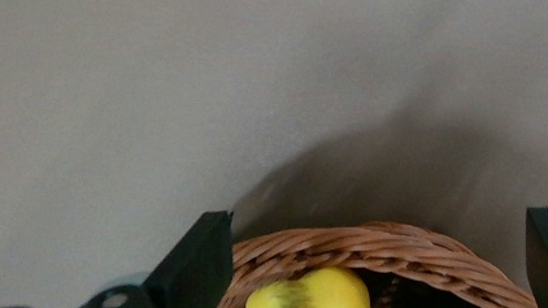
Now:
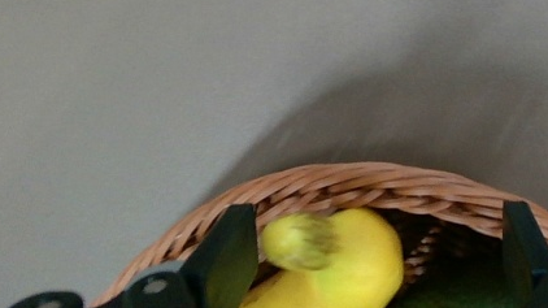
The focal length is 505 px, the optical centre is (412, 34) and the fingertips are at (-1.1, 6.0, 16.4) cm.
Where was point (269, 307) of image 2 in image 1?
out of view
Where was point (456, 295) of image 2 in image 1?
out of view
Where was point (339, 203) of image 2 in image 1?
[314, 263]
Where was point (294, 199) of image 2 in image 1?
[276, 260]
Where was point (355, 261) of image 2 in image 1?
out of view
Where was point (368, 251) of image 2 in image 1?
[338, 306]
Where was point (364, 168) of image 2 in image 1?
[336, 233]
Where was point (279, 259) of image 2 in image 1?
out of view
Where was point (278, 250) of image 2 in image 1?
out of view
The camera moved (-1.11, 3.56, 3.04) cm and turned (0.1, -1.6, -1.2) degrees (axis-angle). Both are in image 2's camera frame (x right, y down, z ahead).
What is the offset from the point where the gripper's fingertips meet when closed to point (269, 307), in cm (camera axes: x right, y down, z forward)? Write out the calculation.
Match in image 1: out of view, so can't triangulate
Depth ≈ 18.9 cm
Right of the camera = (x − centre x) × depth ÷ focal length = (269 − 412) × 18.9 ÷ 505 = -5.4 cm
Down from the camera = (y − centre y) × depth ÷ focal length = (307 − 34) × 18.9 ÷ 505 = 10.2 cm
From the fingertips = (right, down, depth) − fingertips = (-5.4, 10.2, 18.9) − (-1.1, 6.0, 16.4) = (-4.3, 4.2, 2.5) cm
Between the fingers? no
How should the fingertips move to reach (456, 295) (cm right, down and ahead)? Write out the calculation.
Match in image 1: out of view, so can't triangulate
Depth ≈ 20.0 cm
Right of the camera = (x − centre x) × depth ÷ focal length = (456 − 412) × 20.0 ÷ 505 = 1.7 cm
Down from the camera = (y − centre y) × depth ÷ focal length = (295 − 34) × 20.0 ÷ 505 = 10.3 cm
From the fingertips = (right, down, depth) − fingertips = (1.7, 10.3, 20.0) − (-1.1, 6.0, 16.4) = (2.8, 4.3, 3.6) cm
Between the fingers? no
